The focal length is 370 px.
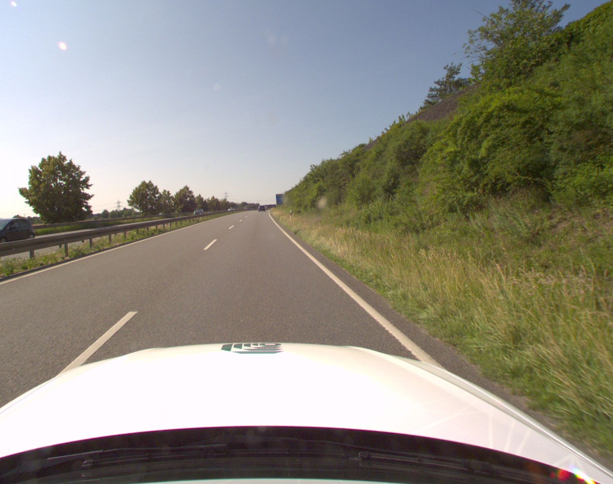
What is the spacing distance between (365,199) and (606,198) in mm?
14147

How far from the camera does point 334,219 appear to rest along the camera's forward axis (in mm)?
25462

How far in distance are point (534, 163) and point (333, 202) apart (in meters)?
20.7

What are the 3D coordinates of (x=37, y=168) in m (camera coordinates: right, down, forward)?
(-28.58, -7.57, 34.11)

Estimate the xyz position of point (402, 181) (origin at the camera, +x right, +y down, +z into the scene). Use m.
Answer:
(4.91, -3.26, 20.37)

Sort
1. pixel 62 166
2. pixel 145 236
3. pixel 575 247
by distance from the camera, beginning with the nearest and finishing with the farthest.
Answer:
pixel 575 247
pixel 145 236
pixel 62 166

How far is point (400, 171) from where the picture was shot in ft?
65.1

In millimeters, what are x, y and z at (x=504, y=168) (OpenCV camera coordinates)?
(4944, -1913, 10234)

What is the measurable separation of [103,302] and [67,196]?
119 ft

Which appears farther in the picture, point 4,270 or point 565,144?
point 565,144

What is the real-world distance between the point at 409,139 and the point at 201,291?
17.7 meters

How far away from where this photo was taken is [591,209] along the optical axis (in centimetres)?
879

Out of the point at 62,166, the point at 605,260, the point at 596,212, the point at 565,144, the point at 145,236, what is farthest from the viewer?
the point at 62,166

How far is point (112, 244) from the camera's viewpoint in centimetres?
1475

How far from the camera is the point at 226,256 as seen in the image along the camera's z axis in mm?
11237

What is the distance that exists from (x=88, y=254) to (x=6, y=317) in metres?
7.73

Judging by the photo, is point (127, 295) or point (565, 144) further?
point (565, 144)

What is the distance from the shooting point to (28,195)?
1323 inches

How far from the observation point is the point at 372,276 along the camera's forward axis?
772 cm

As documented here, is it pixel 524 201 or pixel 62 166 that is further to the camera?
pixel 62 166

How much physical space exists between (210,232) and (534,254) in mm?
16979

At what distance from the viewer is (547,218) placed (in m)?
9.66

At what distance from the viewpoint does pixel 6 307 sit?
17.0 feet
